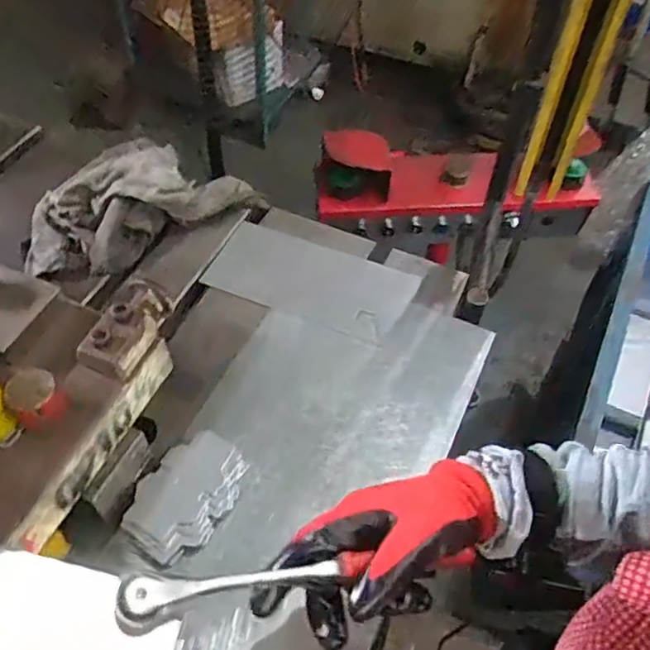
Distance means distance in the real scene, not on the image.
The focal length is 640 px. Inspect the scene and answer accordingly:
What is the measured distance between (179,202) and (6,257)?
400mm

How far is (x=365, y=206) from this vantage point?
1302mm

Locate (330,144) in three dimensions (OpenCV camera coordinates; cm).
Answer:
(1.0, -34.5, 122.1)

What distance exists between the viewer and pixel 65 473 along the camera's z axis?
20.68 inches

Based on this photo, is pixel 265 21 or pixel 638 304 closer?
pixel 638 304

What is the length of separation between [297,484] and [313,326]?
0.644 ft

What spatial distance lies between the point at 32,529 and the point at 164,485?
0.131 metres

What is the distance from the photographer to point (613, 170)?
153.2cm

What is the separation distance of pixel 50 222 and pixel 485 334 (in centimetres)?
57.1

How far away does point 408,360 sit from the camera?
74.5 centimetres

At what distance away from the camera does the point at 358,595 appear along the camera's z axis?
0.370 m

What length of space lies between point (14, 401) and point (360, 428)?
340mm

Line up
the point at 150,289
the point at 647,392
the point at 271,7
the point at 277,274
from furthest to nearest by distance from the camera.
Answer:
the point at 271,7 → the point at 647,392 → the point at 277,274 → the point at 150,289

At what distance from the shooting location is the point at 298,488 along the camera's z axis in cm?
64.7

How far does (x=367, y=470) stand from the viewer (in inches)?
26.13

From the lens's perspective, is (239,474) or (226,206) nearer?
(239,474)

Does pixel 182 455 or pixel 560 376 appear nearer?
pixel 182 455

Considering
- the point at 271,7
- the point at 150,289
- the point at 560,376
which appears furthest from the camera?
the point at 271,7

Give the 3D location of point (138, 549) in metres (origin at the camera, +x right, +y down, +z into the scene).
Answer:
(-0.175, 0.211, 0.601)

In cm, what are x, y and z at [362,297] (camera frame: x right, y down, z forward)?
(4.7, -3.5, 80.0)

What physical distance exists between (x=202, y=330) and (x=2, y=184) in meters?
0.498

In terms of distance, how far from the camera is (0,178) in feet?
3.366

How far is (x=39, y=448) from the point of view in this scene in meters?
0.535
